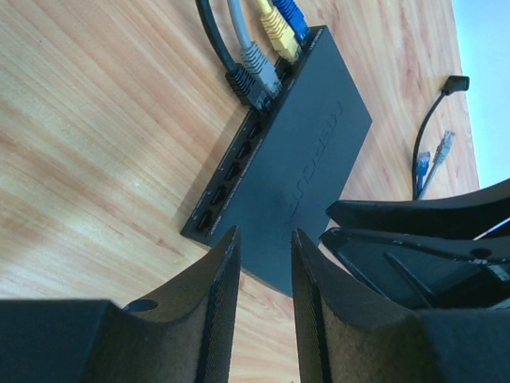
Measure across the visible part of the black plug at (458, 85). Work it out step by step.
True size: about 3.2 cm
Edge pixels: (443, 85), (468, 85)
Apparent size = 468 - 443 = 25 px
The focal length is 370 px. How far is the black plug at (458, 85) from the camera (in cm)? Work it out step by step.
Distance from the camera = focal length * true size / apparent size = 370 * 3.2 / 25 = 47.4 cm
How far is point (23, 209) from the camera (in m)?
0.145
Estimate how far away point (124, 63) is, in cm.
16.6
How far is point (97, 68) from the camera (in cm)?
15.7
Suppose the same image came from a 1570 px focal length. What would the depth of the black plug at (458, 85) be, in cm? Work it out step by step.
Distance from the camera = focal length * true size / apparent size = 1570 * 3.2 / 25 = 201.0 cm
